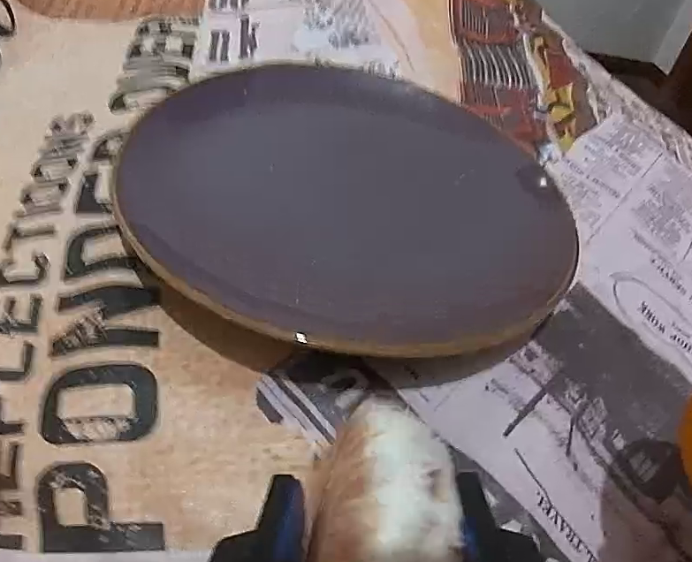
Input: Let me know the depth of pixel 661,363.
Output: The range from the camera to pixel 661,363 is 204 millimeters.
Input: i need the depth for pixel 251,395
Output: From the viewpoint of this photo, pixel 251,395 is 164 millimeters away.
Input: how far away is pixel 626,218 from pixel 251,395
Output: Pixel 251,395 and pixel 626,218 sit about 213 millimeters from each other.
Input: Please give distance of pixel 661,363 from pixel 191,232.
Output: The direct distance between pixel 661,363 and pixel 191,232 works out to 198 millimeters.
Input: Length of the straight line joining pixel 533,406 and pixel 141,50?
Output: Straight-line distance, pixel 533,406 to pixel 141,50: 292 millimeters.
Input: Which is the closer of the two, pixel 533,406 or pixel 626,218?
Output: Between pixel 533,406 and pixel 626,218, the one closer to the camera is pixel 533,406.
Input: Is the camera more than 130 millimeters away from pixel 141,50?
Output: Yep
